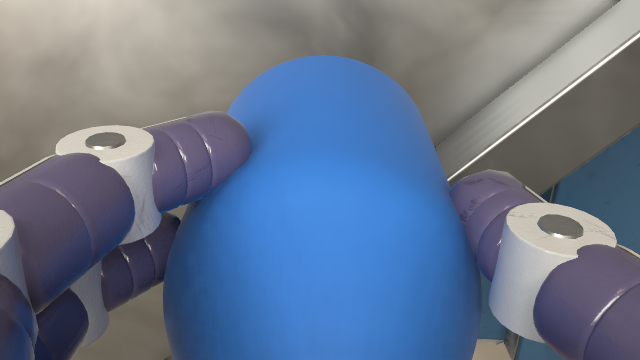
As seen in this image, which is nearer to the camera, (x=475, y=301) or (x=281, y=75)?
(x=475, y=301)

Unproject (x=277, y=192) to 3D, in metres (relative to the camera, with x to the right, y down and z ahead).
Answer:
(-0.007, 0.002, 0.104)

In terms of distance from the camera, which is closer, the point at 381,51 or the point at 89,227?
the point at 89,227

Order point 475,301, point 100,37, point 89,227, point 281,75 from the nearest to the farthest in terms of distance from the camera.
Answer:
1. point 89,227
2. point 475,301
3. point 281,75
4. point 100,37

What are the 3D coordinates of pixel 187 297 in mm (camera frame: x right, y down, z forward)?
(-23, 20, 103)

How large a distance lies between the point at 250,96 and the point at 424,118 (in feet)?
0.33

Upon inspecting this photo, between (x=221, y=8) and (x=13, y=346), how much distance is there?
0.18 metres

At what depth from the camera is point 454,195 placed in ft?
0.40

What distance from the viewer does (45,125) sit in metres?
0.24

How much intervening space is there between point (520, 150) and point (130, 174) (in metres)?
0.15

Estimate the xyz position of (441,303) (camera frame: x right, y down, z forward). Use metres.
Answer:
(0.020, 0.020, 0.098)

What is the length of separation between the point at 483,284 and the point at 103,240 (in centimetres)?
107.1

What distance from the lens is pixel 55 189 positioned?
0.09 metres

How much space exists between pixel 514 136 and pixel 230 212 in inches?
5.37

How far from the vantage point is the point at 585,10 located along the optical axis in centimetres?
22.0

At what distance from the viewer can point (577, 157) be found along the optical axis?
21.4cm

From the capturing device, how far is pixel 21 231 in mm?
79

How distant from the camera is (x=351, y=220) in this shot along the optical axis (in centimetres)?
9.9

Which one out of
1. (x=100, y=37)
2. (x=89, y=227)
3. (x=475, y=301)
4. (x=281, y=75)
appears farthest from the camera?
(x=100, y=37)

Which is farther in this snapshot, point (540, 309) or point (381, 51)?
point (381, 51)

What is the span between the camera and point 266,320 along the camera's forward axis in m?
0.09

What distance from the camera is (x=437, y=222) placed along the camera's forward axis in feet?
0.35

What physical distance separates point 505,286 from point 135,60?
17.4 cm
